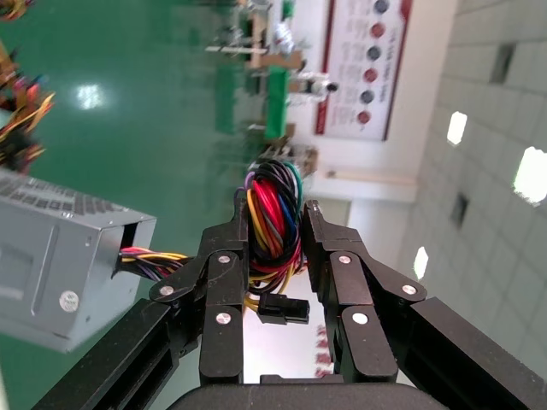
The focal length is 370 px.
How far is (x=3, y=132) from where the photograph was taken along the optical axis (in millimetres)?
341

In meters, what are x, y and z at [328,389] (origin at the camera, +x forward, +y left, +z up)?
(0.067, -0.010, -0.033)

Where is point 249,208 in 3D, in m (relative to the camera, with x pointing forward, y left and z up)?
(0.152, 0.010, -0.002)

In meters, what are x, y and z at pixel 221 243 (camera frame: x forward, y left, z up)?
(0.128, 0.018, -0.014)

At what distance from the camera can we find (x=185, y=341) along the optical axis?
107 mm

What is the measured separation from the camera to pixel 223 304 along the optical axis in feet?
0.32

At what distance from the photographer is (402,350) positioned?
10.6cm

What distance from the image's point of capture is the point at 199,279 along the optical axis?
0.11m

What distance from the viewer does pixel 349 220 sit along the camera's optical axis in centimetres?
774.4

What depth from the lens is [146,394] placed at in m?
0.09

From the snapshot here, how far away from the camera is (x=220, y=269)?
0.11 metres

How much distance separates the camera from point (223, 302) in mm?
97

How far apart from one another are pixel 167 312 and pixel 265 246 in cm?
6.2

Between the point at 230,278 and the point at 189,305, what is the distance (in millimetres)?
14
